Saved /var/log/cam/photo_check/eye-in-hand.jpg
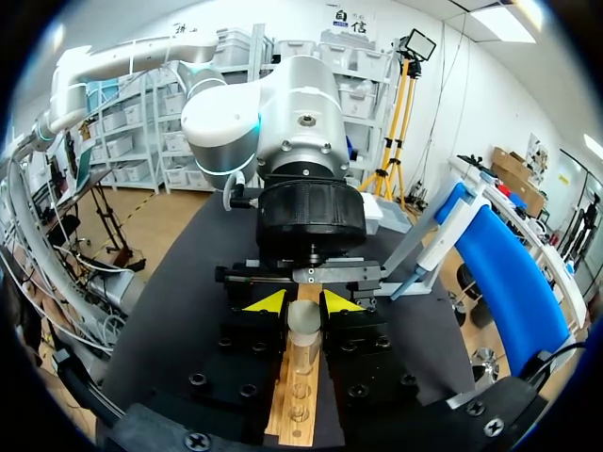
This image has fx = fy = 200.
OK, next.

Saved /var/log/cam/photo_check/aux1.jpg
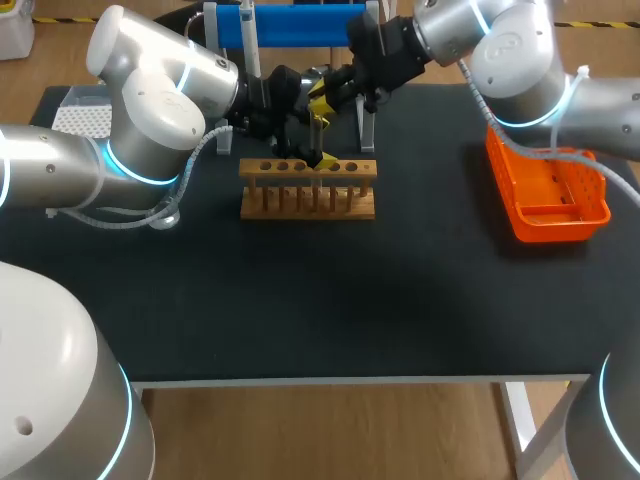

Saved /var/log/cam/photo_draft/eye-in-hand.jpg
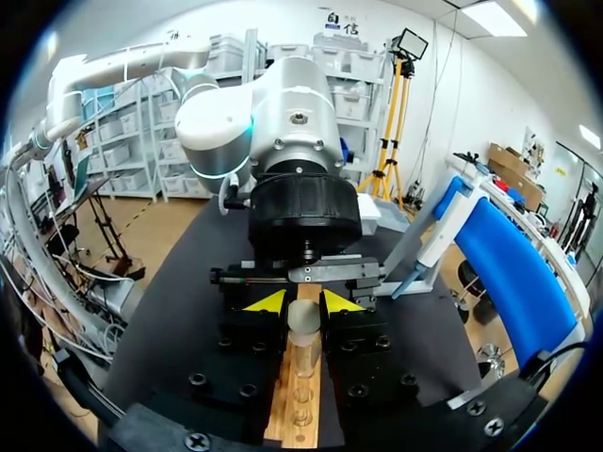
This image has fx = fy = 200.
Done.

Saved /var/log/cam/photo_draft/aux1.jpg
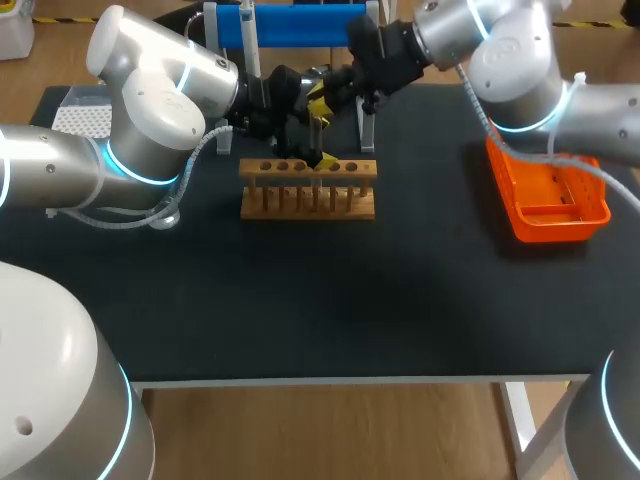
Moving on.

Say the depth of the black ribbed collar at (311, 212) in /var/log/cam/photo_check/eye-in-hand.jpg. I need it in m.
0.096 m, roughly.

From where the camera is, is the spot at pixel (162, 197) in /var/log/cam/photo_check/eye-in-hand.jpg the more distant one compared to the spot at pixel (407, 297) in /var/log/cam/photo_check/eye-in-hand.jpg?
yes

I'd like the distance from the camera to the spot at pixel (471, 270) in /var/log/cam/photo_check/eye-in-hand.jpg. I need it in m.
Around 0.167 m.

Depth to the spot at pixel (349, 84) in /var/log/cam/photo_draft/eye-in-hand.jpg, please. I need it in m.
Around 1.595 m.

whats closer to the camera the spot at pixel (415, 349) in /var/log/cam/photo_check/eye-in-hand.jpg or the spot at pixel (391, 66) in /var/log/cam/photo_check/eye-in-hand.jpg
It's the spot at pixel (415, 349) in /var/log/cam/photo_check/eye-in-hand.jpg.

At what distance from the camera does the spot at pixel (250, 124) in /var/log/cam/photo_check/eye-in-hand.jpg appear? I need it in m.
About 0.209 m from the camera.

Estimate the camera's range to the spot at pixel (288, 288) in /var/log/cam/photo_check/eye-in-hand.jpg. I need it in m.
It's roughly 0.378 m from the lens.

